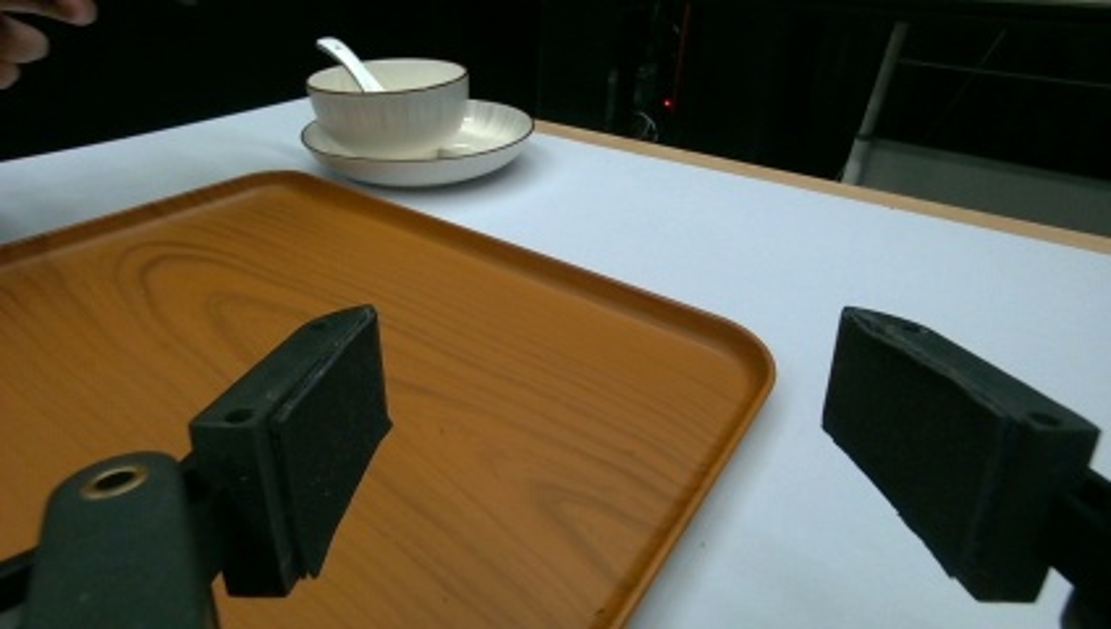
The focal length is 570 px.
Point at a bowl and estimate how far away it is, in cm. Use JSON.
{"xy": [394, 124], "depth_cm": 38.4}
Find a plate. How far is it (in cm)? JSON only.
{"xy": [457, 163], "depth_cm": 39.1}
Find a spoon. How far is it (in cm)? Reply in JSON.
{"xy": [349, 61], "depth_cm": 44.2}
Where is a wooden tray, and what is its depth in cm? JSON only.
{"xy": [577, 391], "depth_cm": 22.9}
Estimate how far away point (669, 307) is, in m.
0.264
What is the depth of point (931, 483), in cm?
7.7
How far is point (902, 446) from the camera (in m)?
0.083
